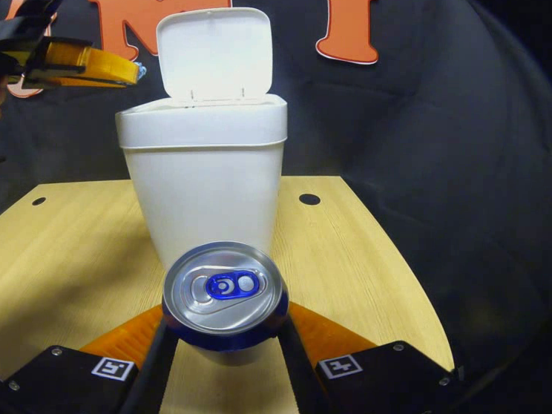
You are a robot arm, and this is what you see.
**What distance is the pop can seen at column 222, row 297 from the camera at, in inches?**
Around 3.9 in.

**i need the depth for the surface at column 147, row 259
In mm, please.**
Its depth is about 377 mm.

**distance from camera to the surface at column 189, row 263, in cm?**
10.8 cm.

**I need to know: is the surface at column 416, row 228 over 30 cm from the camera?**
yes

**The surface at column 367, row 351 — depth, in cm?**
It's about 7.6 cm away.

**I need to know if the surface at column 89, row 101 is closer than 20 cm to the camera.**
no

